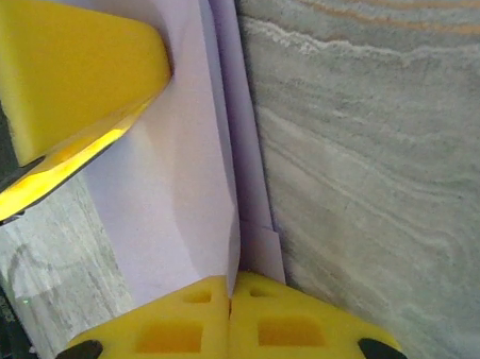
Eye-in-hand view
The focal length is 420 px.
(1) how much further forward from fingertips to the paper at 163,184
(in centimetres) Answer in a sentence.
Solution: Depth-wise, along the approach, the paper at 163,184 lies in front of the fingers by 3.2 cm.
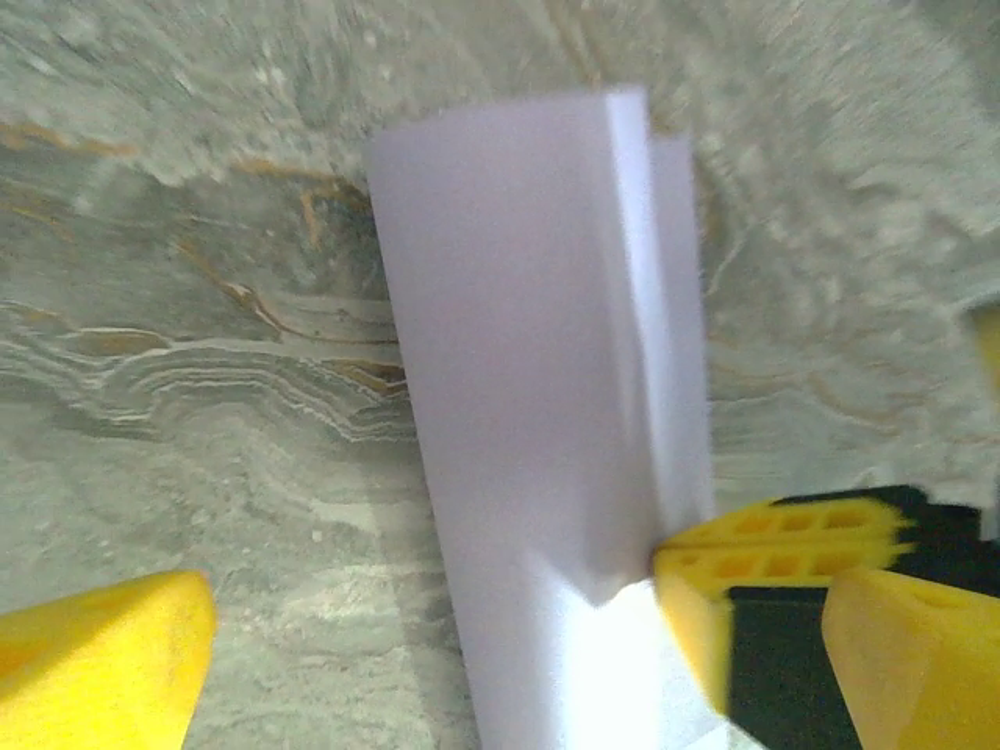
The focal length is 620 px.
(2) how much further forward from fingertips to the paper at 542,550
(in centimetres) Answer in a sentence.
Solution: Depth-wise, along the approach, the paper at 542,550 lies in front of the fingers by 5.3 cm.
